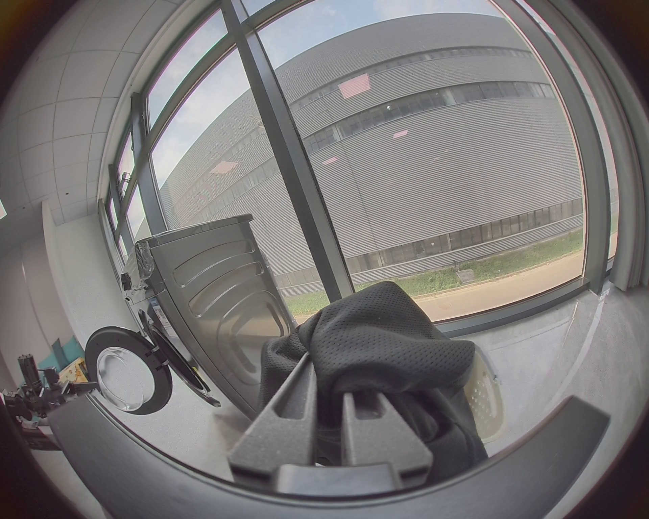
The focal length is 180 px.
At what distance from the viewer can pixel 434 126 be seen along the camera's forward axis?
50.8cm

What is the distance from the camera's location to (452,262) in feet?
2.18

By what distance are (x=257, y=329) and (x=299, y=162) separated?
640 millimetres

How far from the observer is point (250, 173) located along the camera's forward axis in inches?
32.97

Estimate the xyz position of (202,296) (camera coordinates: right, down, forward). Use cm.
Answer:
(-31.4, 9.5, 38.5)

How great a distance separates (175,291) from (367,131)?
0.82m

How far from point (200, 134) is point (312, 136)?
0.88 metres

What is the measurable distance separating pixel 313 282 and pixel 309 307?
16.9 cm

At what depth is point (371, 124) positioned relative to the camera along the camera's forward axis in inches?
22.92

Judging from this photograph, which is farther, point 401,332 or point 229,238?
point 229,238

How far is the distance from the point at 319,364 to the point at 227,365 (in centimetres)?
47.2

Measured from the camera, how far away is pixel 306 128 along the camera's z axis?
2.209 ft

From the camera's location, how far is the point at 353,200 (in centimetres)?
72.4

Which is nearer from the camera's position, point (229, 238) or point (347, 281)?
point (229, 238)

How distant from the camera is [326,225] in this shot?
748 millimetres

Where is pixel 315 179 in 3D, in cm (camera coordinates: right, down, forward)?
(-4.7, -35.3, 73.7)

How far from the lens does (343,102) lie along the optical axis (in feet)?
1.90

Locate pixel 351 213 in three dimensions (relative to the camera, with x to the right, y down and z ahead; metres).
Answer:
(0.109, -0.199, 0.746)

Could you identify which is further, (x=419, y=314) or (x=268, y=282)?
(x=268, y=282)

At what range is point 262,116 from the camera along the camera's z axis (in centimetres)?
56.6

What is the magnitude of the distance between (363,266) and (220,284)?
59.7 centimetres

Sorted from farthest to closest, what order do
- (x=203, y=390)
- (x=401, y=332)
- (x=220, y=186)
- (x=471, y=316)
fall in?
1. (x=220, y=186)
2. (x=471, y=316)
3. (x=203, y=390)
4. (x=401, y=332)

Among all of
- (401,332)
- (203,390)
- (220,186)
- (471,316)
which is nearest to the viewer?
(401,332)
